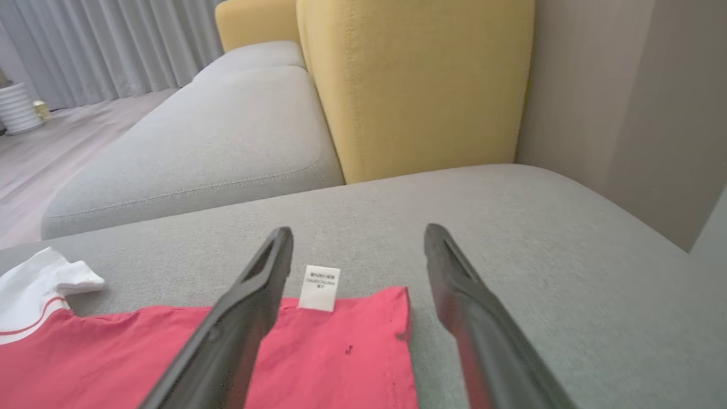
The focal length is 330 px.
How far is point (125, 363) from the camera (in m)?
0.224
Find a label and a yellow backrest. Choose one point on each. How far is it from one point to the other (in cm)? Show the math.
Label: pixel (319, 288), depth ≈ 24.4 cm
Yellow backrest: pixel (416, 9), depth ≈ 43.0 cm
Offset across the image ≈ 34.3 cm
Depth offset = 43.0 − 24.4 = 18.6 cm
Total distance = √(offset across the image² + depth offset²) = √(34.3² + 18.6²) = 39.0 cm
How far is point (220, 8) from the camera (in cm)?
244.1
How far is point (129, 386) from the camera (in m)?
0.209
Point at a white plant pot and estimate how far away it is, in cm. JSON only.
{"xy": [9, 101], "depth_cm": 251.9}
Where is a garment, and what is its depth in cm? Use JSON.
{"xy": [77, 374], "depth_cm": 22.0}
